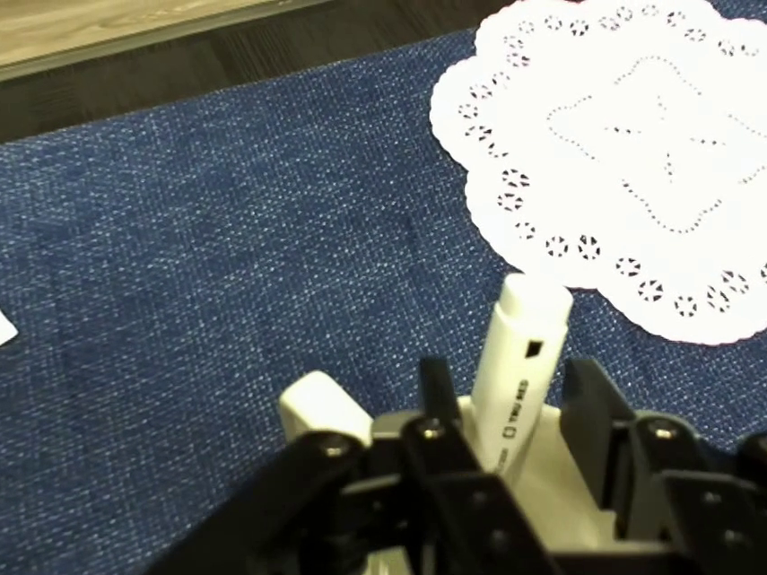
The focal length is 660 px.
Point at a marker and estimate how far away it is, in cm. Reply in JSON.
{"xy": [536, 301], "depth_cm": 15.6}
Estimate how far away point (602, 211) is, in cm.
34.2
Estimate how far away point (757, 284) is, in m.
0.329
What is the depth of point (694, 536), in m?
0.089
